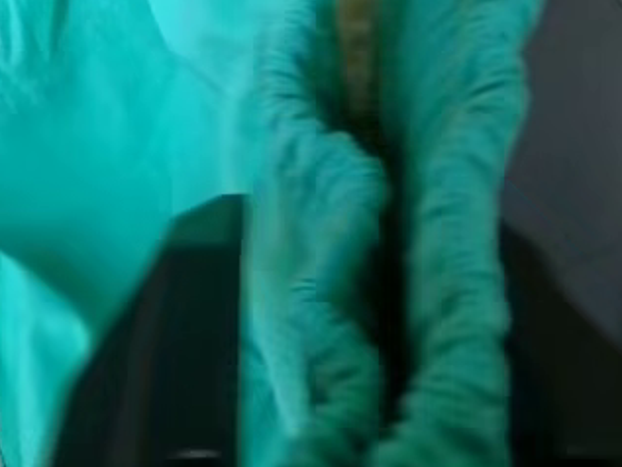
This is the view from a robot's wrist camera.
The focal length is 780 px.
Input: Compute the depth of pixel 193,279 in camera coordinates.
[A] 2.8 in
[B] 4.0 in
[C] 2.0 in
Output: A
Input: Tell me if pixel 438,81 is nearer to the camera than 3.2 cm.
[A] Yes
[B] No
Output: B
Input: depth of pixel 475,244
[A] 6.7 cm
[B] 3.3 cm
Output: A
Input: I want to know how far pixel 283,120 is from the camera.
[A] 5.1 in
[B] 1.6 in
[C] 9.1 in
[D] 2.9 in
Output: D
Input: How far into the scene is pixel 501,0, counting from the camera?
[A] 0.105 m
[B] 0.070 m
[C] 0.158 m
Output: B
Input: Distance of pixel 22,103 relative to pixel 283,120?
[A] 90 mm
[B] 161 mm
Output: B
